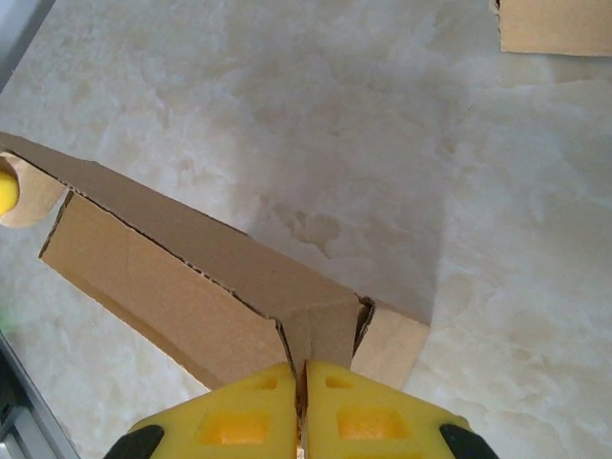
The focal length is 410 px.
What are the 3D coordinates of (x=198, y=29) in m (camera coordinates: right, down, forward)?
(-0.109, -0.202, 0.405)

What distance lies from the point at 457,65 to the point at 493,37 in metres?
0.029

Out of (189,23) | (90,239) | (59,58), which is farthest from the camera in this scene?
(59,58)

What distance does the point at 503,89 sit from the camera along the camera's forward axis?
0.881 feet

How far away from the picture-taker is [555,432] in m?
0.217

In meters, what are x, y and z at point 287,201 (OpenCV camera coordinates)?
(-0.014, -0.022, 0.317)

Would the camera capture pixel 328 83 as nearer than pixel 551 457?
No

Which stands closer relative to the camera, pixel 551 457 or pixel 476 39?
pixel 551 457

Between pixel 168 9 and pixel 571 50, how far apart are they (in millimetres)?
383

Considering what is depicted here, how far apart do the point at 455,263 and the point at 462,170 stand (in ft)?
0.203

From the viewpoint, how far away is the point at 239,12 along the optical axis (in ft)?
1.266

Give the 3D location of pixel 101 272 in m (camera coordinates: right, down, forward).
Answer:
(-0.084, 0.018, 0.164)

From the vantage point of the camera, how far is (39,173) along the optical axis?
0.176 meters

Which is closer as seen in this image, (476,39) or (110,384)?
(476,39)

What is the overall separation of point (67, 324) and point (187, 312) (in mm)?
317

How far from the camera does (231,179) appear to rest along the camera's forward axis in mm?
345

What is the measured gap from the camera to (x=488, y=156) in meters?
0.263

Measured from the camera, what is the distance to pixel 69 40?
500mm

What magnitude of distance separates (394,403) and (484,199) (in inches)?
8.56

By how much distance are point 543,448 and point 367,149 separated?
212mm

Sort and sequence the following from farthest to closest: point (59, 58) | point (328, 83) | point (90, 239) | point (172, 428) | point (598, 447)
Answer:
point (59, 58) → point (328, 83) → point (598, 447) → point (90, 239) → point (172, 428)

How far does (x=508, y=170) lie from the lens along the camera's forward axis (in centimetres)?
25.6

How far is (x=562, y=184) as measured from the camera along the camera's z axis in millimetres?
242
